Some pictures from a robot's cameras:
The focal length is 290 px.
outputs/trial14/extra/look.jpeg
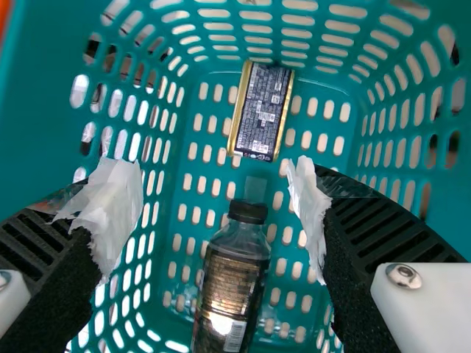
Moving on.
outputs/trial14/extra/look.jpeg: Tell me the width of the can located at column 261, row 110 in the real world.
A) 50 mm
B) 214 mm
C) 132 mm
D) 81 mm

A) 50 mm

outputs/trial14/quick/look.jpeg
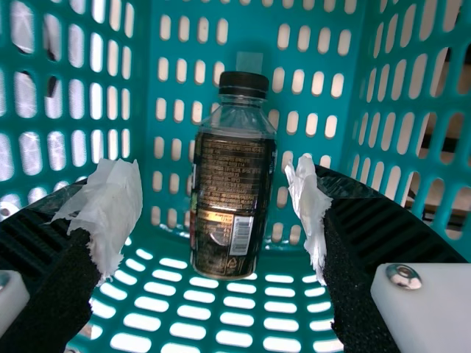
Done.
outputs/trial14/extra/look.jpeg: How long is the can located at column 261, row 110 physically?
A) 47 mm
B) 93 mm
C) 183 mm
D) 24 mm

B) 93 mm

